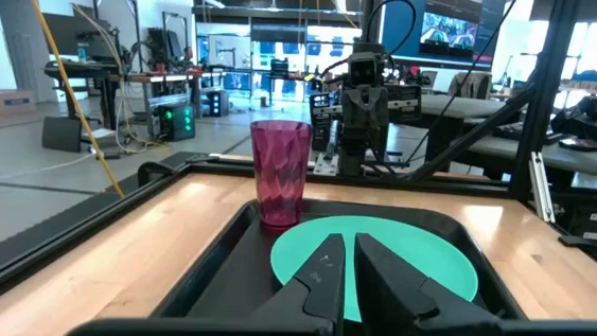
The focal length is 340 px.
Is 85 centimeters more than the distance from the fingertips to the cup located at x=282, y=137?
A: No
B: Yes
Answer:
B
